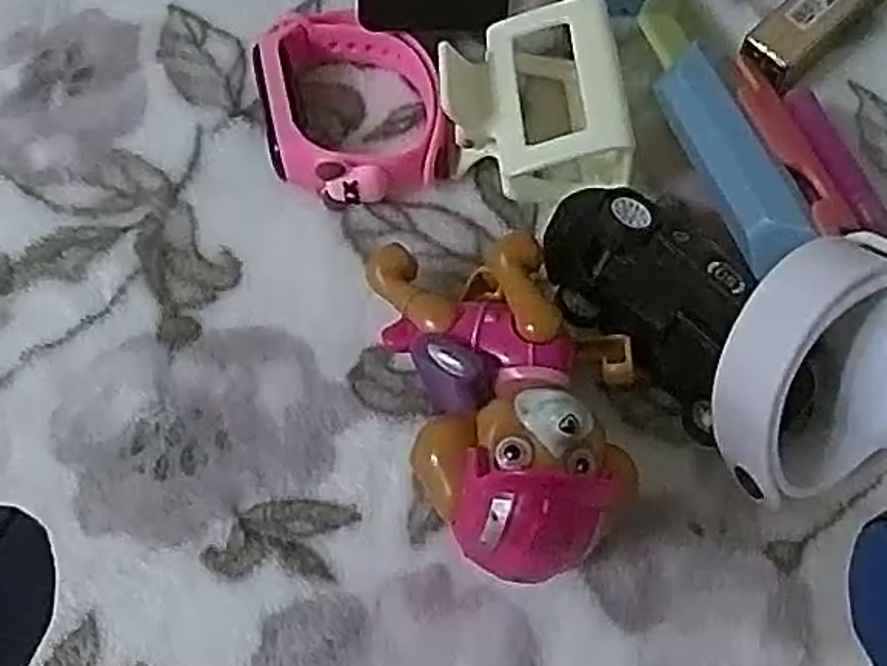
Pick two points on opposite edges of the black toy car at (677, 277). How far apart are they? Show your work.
True span ≈ 3.1 cm
Opposite edges: (624, 334), (715, 237)
Span in the image = √((715 - 624)² + (334 - 237)²) = 133 px
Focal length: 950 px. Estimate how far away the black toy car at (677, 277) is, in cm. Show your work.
Depth = focal length · true span / span in the image = 950 · 3.1 / 133 = 22.1 cm
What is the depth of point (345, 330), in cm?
24.1
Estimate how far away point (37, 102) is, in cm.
28.3
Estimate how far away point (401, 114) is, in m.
0.272
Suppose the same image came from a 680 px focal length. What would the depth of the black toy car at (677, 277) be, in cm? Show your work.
Depth = focal length · true span / span in the image = 680 · 3.1 / 133 = 15.8 cm
